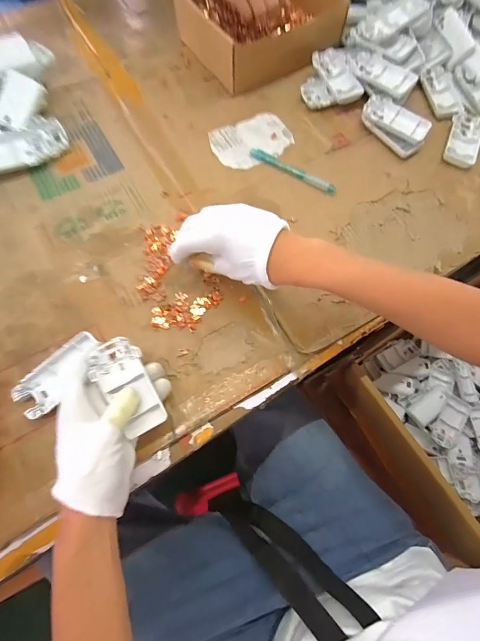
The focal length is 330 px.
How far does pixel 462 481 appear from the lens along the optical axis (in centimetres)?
56.7

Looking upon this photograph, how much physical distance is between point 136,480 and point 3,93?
51.9cm

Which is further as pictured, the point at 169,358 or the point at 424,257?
the point at 424,257

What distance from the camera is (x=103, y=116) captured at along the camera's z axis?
0.474m

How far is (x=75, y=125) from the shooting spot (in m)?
0.463

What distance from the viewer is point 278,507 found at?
0.443 metres

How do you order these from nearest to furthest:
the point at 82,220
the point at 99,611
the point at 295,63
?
the point at 99,611, the point at 82,220, the point at 295,63

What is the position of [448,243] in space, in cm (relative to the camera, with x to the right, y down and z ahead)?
(27.8, -10.3, 43.3)

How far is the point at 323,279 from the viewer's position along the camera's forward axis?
0.302 m

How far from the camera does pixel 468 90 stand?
1.621 ft

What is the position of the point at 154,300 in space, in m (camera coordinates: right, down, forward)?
(-0.100, -0.024, 0.384)

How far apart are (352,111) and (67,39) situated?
0.469 metres

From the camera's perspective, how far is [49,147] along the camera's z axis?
17.26 inches

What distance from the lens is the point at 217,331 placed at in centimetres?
37.7

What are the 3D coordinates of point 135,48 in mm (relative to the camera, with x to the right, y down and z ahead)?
(-169, -440, 536)

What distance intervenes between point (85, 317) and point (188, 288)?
0.122 metres

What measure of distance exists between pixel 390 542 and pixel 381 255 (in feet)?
1.192

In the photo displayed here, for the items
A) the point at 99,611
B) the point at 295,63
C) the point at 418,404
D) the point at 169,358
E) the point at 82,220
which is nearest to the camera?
the point at 99,611

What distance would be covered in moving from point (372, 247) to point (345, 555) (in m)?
0.389

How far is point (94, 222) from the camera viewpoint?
1.357ft

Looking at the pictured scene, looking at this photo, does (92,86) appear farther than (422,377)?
No

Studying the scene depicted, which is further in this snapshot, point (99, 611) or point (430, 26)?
point (430, 26)

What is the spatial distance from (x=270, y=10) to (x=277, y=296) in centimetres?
42.8
